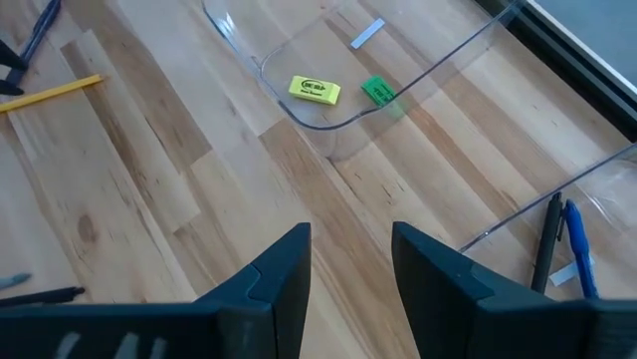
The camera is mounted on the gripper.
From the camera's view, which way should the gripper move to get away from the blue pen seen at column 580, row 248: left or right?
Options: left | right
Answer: left
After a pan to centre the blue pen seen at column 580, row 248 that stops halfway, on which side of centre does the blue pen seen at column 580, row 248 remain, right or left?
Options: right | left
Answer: right
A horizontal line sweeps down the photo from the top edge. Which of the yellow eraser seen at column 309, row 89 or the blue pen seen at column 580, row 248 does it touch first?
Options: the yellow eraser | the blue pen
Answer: the yellow eraser
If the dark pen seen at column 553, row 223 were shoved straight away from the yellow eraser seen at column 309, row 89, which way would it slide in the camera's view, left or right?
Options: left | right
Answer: right
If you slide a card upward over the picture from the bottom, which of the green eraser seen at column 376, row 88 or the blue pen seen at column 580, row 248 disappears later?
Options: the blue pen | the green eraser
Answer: the green eraser
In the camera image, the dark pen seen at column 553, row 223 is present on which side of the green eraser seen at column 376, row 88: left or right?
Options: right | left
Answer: right
